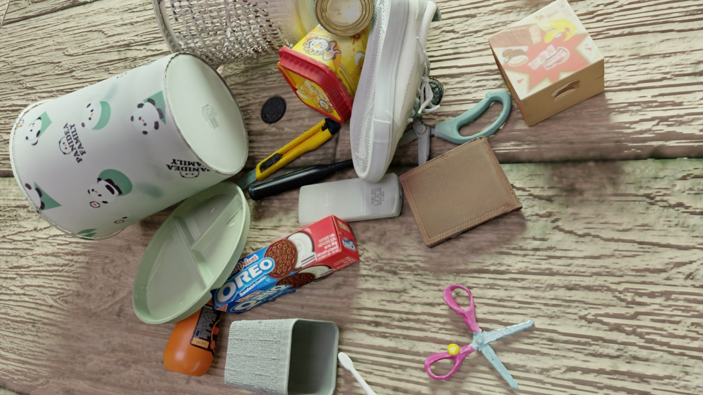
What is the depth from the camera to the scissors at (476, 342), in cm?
56.8
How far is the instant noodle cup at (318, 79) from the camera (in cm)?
70.1
